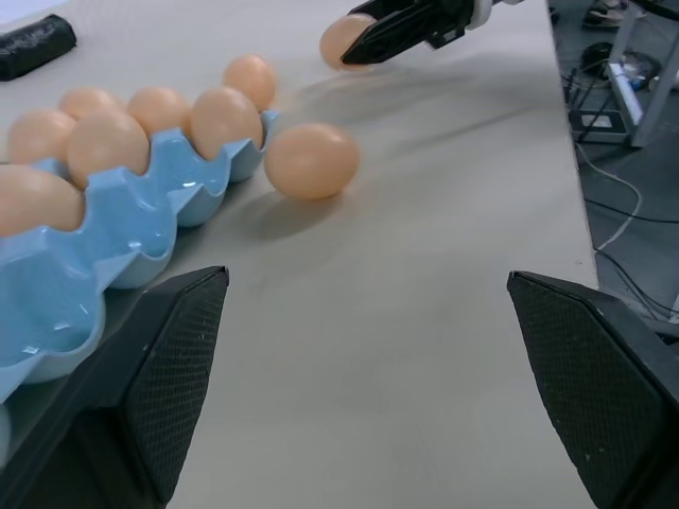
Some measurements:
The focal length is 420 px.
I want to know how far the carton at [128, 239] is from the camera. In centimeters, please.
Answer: It's roughly 19.8 cm from the lens.
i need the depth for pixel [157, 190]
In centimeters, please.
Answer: The depth is 22.0 cm.
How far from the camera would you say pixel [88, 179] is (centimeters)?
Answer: Somewhere near 20.4 cm.
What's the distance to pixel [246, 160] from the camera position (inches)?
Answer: Roughly 9.7 in from the viewpoint.
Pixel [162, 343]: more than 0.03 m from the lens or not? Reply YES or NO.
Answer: YES
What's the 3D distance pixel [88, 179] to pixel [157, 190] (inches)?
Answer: I'd say 1.3 in.
